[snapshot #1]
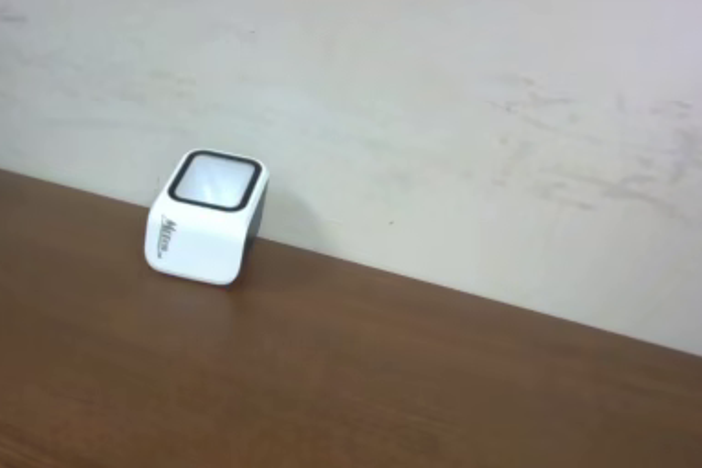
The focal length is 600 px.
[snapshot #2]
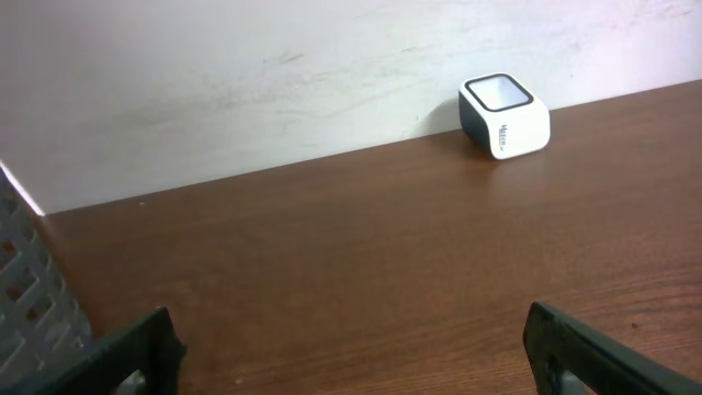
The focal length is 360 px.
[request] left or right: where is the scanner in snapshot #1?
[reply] left
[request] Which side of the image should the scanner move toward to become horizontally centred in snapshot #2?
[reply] left
